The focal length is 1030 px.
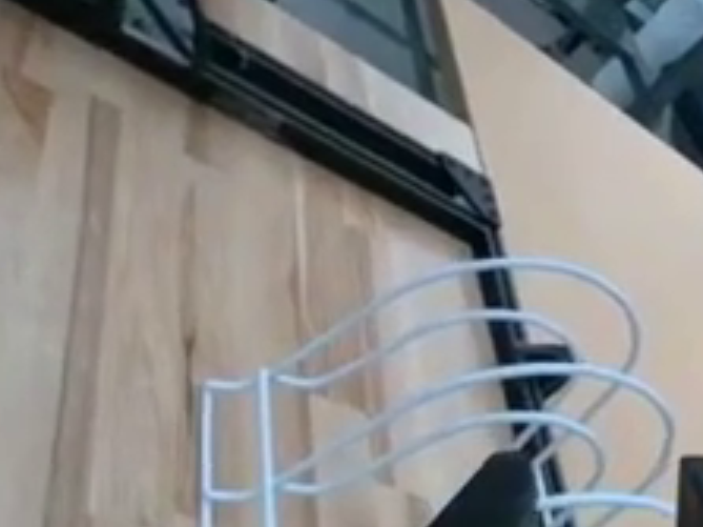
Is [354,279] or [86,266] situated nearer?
[86,266]

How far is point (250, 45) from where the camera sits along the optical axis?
2.602ft

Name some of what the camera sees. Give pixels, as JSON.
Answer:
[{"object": "rack", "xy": [439, 440]}]

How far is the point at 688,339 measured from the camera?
1.087m

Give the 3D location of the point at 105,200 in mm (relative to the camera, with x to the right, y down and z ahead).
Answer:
(-138, -35, 620)

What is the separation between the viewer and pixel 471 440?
70.4cm

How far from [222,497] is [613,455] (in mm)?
409

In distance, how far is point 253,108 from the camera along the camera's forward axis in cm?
76.0

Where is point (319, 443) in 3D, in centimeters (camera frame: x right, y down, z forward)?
(-1.7, 10.6, 60.5)

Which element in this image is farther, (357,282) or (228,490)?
(357,282)

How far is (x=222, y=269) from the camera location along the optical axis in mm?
648

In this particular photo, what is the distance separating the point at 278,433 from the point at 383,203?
279mm

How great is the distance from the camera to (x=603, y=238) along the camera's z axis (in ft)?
3.627

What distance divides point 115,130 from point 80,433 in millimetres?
228

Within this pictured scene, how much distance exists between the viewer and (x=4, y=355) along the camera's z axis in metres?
0.509

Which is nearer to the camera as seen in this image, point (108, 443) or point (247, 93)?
point (108, 443)

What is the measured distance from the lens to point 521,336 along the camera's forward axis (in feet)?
2.637

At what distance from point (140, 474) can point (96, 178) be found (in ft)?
0.643
